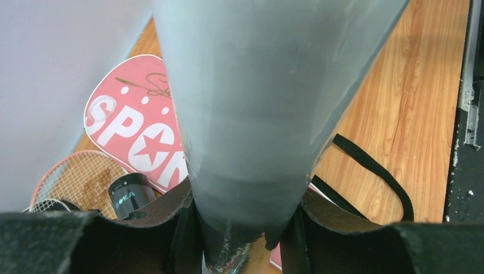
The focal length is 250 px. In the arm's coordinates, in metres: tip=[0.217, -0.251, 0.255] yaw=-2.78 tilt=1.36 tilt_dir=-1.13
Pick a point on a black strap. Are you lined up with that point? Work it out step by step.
Black strap: at (351, 149)
Going straight down, the gripper lands at: (304, 221)
Offset right in the picture ~ 0.080 m
Offset up in the picture ~ 0.099 m
Picture right, in the arm's axes = (cos(yaw), sin(yaw)) = (cos(-2.78), sin(-2.78)) = (-0.935, -0.354)
Picture up, in the arm's axes = (-sin(yaw), cos(yaw)) = (0.354, -0.935)
Move = offset right * picture right + offset up * picture up = 0.080 * (-0.935, -0.354) + 0.099 * (0.354, -0.935) = (-0.040, -0.121) m
New position = tip + move = (0.217, -0.251) + (-0.040, -0.121) = (0.177, -0.372) m
Distance to move = sqrt((-0.040)**2 + (-0.121)**2) = 0.127 m
Lined up (within 0.02 m)? 0.127 >= 0.02, so no
